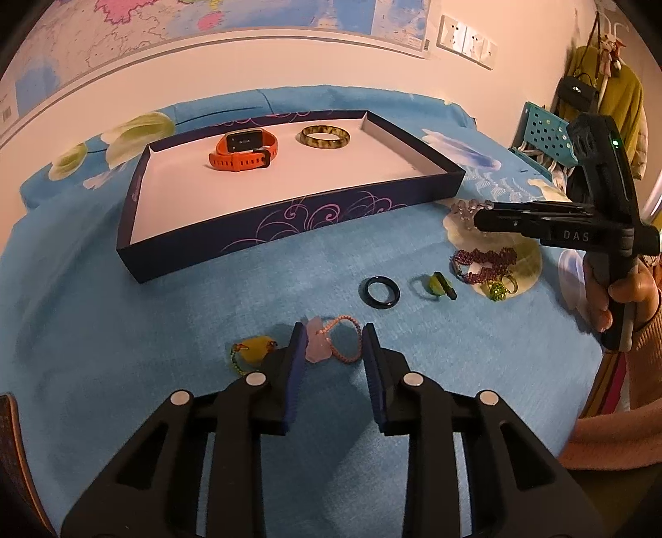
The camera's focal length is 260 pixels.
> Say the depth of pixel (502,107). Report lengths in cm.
Around 58.4 centimeters
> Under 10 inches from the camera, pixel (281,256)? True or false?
True
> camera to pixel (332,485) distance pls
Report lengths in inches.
Around 3.2 inches
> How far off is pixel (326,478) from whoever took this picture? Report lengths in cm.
Around 8.2 centimeters
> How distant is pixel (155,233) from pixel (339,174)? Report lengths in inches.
Around 6.8 inches
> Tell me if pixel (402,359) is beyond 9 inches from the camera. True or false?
False
